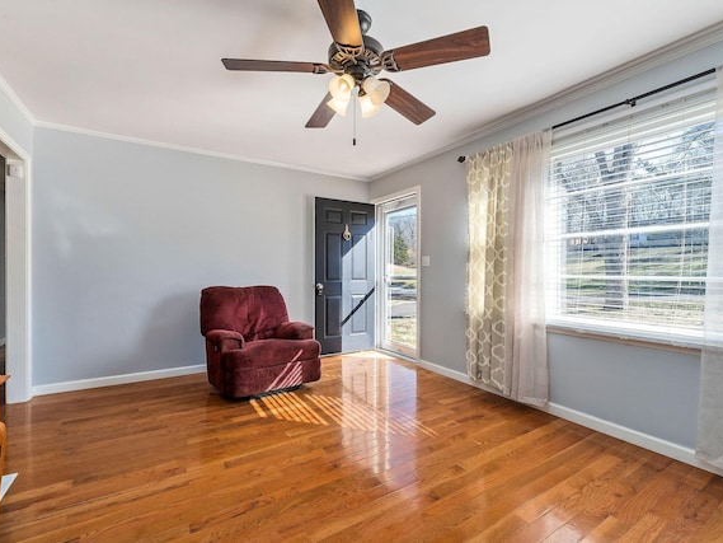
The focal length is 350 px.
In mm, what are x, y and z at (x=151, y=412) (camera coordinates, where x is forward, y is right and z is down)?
(2791, -1663, 1118)

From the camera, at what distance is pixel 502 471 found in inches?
78.9

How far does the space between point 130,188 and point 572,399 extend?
172 inches

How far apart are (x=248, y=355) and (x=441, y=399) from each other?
172 cm

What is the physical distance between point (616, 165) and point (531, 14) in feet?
4.06

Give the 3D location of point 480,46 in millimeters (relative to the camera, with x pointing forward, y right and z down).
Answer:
(1575, 534, -1006)

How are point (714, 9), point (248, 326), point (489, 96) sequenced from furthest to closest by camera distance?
point (248, 326), point (489, 96), point (714, 9)

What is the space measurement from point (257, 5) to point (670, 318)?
9.70 feet

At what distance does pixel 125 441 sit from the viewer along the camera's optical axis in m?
2.32

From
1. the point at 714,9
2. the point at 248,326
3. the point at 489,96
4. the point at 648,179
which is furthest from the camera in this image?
the point at 248,326

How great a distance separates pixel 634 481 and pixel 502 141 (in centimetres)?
264

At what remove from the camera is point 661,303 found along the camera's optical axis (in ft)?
7.34

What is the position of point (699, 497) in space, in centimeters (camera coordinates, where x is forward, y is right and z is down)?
(178, 171, 115)

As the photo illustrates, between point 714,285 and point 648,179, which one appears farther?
point 648,179

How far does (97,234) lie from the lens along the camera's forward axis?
337 cm

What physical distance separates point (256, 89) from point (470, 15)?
4.94 feet

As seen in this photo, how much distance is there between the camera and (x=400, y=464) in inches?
80.8

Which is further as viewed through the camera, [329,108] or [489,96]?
[489,96]

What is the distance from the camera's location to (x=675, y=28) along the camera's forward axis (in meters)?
1.95

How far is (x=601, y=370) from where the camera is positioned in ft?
8.19

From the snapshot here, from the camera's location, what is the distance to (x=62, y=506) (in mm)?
1671

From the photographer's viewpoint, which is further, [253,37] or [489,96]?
[489,96]

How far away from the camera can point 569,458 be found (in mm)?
2145
